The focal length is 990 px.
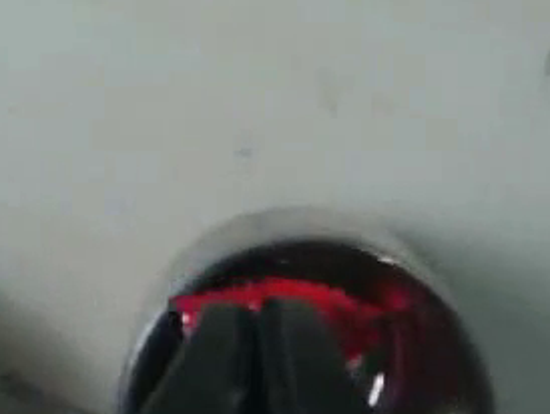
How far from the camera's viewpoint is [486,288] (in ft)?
0.834

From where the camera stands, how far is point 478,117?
25.3 centimetres

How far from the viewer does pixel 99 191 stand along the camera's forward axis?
0.251 m

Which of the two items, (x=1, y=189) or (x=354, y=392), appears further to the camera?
(x=1, y=189)

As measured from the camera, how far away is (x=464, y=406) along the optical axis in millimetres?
186

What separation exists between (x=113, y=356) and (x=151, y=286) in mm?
20

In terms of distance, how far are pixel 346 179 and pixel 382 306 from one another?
2.68 inches

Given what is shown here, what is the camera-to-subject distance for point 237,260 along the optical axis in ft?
0.592

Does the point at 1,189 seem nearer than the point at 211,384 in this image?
No

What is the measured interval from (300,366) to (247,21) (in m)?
0.164

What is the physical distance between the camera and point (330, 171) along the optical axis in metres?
0.252

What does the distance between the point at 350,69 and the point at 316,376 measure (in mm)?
163

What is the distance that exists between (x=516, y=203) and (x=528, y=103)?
26mm

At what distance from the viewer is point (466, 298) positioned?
0.254 meters

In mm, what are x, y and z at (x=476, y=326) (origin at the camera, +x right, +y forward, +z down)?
(51, 255, 30)

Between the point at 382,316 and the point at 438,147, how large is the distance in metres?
0.075

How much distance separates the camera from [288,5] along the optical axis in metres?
0.251

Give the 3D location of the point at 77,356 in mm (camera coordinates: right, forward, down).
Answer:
(-49, 252, 37)

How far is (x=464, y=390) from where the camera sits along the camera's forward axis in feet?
0.610

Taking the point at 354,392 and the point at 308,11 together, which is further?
the point at 308,11

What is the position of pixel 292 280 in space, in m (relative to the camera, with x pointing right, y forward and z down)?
(0.003, 0.186, 0.013)
